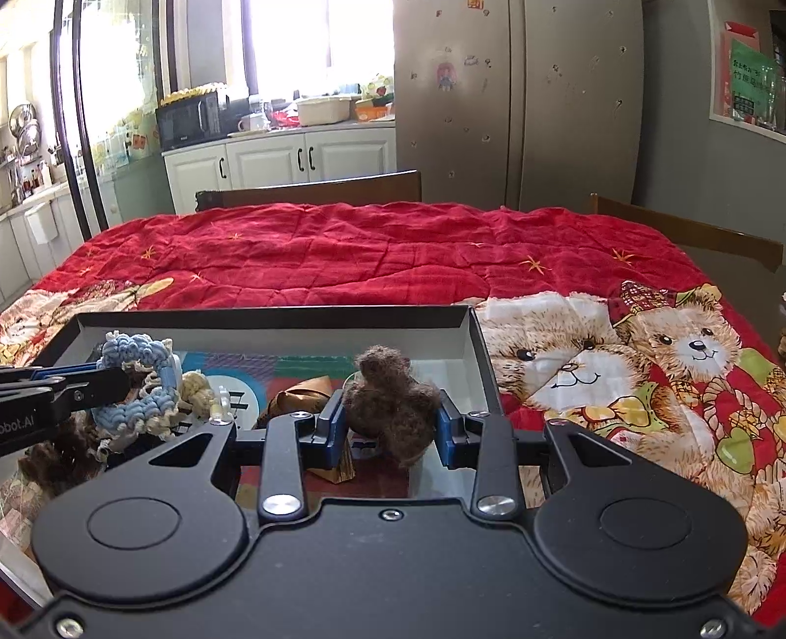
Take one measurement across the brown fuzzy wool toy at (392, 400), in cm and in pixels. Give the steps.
Physical span: about 2.7 cm
Edge pixels: (366, 437), (410, 377)
Apparent span = sqrt((410 - 366)^2 + (437 - 377)^2) = 74 px
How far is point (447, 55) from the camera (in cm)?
98.8
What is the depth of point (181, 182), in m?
1.74
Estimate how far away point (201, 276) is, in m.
0.36
